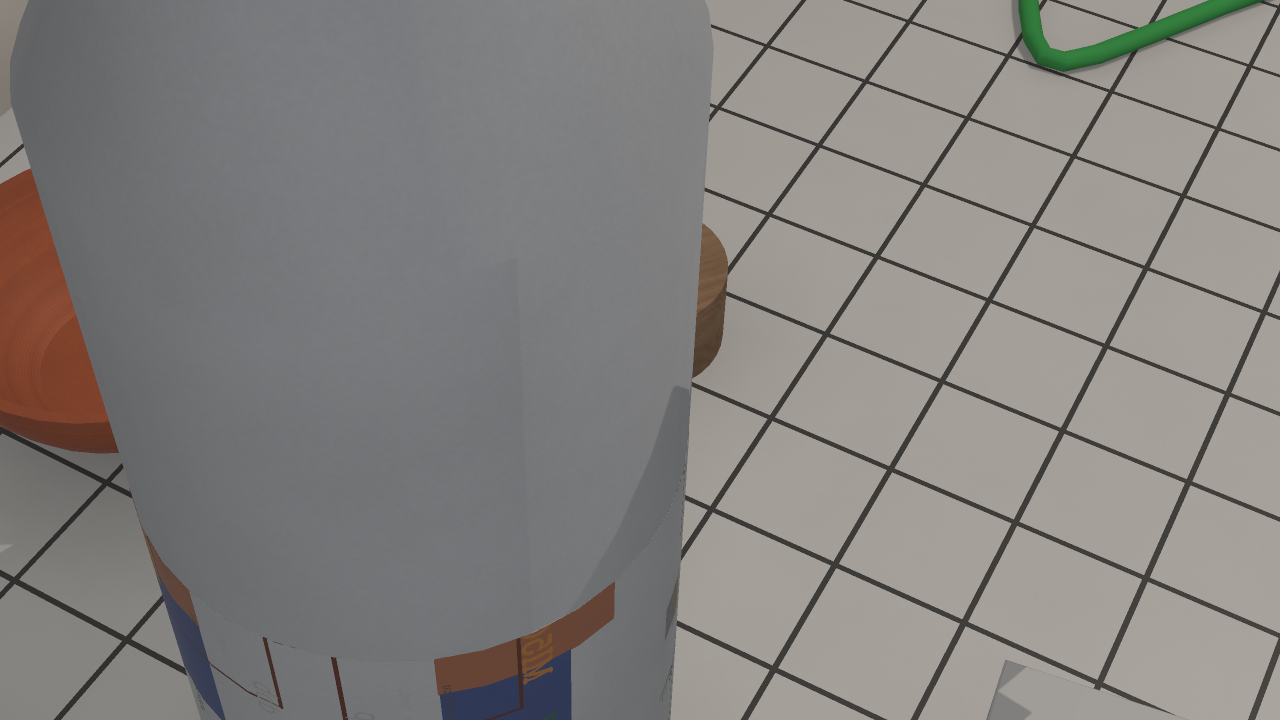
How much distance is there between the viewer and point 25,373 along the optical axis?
0.490 meters

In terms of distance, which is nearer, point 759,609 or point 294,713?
point 294,713

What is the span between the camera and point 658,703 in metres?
0.323

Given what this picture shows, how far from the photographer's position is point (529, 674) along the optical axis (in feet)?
0.899

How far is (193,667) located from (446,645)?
0.057m

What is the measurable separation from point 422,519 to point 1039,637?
25.2cm

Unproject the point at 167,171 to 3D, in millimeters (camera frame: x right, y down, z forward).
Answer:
(-52, -21, 203)

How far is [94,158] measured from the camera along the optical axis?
208mm

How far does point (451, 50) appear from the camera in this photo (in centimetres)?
19.8

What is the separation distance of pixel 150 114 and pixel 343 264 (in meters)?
0.027

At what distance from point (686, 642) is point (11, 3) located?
30.9 cm

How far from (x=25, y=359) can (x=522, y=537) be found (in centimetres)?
28.8

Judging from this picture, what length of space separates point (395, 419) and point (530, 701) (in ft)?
0.244

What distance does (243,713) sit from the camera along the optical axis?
289 mm

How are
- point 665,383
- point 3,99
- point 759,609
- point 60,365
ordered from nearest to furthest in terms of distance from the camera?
point 665,383 → point 759,609 → point 60,365 → point 3,99

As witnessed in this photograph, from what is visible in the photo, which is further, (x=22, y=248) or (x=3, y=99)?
(x=3, y=99)

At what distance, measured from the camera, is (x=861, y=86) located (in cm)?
58.5

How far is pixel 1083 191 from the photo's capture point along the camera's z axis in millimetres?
555

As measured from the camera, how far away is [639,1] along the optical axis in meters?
0.215

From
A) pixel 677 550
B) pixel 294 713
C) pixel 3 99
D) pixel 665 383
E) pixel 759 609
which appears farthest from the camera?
pixel 3 99

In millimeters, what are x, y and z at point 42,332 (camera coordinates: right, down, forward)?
(-163, -7, 501)

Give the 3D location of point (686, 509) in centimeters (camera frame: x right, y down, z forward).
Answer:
(1.2, 3.8, 47.4)
